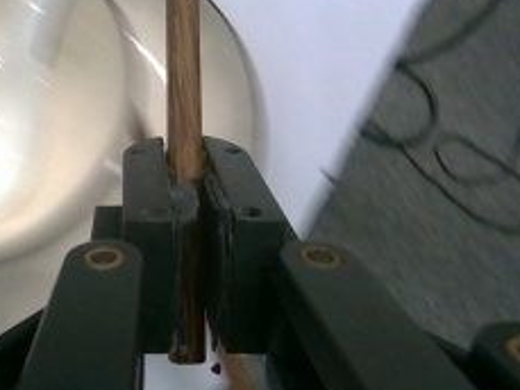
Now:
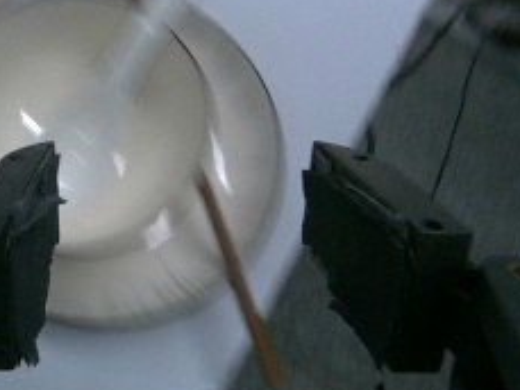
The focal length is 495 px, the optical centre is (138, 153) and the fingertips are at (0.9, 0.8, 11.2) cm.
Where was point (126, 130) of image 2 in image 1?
[47, 102]
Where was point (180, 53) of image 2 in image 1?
out of view
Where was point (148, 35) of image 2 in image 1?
out of view
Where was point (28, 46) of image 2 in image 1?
out of view
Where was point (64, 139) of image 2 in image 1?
out of view
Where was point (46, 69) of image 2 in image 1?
out of view
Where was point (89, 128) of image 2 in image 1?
[3, 106]
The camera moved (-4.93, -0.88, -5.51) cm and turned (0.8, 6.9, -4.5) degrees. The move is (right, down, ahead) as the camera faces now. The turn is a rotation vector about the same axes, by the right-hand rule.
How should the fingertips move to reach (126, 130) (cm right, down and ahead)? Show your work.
Same point in image 1: (47, 102)
Lens distortion: small
Corrected for the turn = (47, 102) rotated by (-0.8, -6.9, 4.5) degrees = (-12, 98)
Parallax in x = -12 − 126 = -138 px
Pixels from centre = -12 − 138 = -150 px
Depth = (focal length × move right − pixels from centre × move ahead) ÷ parallax = (495 × (-4.93) − (-150) × (-5.51)) ÷ (-138) = (-2440.35 − 826.5) ÷ (-138) = -3266.85 ÷ (-138) = 23.7 cm
Right of the camera = (x − centre x) × depth ÷ focal length = (126 − 138) × 23.7 ÷ 495 = -0.6 cm
Down from the camera = (y − centre y) × depth ÷ focal length = (130 − 153) × 23.7 ÷ 495 = -1.1 cm
Offset = (right, down, depth) − fingertips = (-0.6, -1.1, 23.7) − (0.9, 0.8, 11.2) = (-1.5, -1.9, 12.5) cm
Is that point where the fingertips would close? no
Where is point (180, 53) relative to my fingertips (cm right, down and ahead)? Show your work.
Same point in image 1: out of view, so can't triangulate
Estimated depth ≈ 22.1 cm
Right of the camera = (x − centre x) × depth ÷ focal length = (180 − 138) × 22.1 ÷ 495 = 1.9 cm
Down from the camera = (y − centre y) × depth ÷ focal length = (53 − 153) × 22.1 ÷ 495 = -4.5 cm
Offset = (right, down, depth) − fingertips = (1.9, -4.5, 22.1) − (0.9, 0.8, 11.2) = (1.0, -5.3, 10.9) cm
Is that point where the fingertips would close? no
